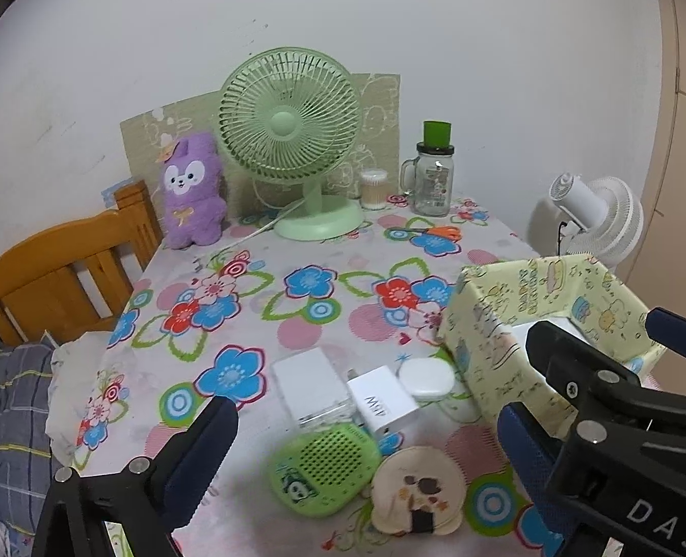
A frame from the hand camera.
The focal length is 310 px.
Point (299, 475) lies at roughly 21 cm from the camera.
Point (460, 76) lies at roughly 56 cm from the camera.
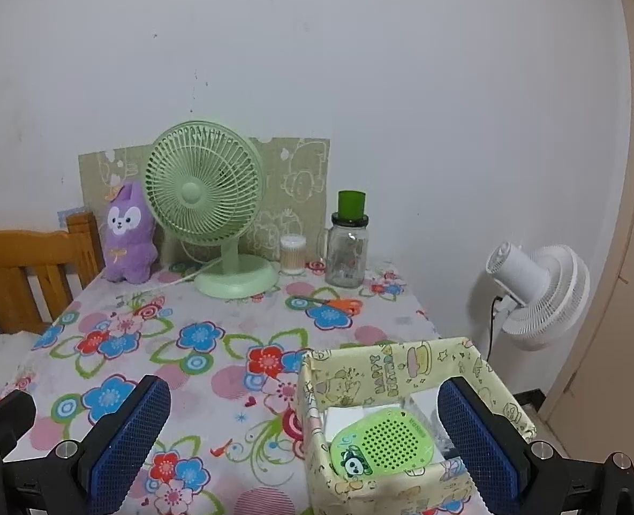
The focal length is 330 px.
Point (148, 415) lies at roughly 8 cm from the camera.
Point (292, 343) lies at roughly 48 cm from the camera.
